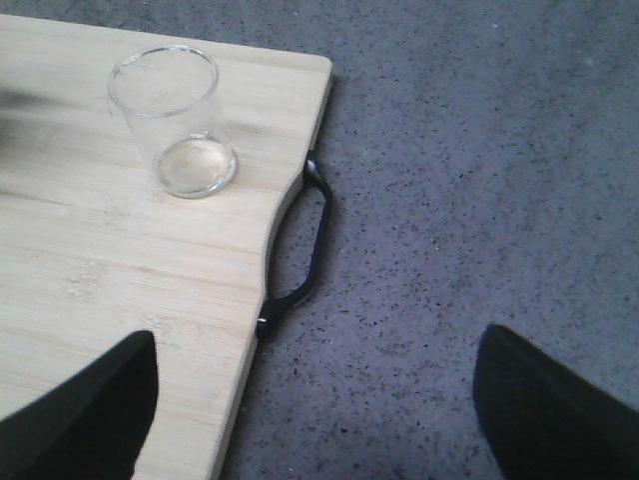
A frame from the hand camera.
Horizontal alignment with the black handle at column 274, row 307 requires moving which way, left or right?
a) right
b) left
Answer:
b
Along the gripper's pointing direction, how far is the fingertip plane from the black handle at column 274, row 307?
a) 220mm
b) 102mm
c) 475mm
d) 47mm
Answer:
b
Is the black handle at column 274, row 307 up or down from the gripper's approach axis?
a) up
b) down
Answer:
b
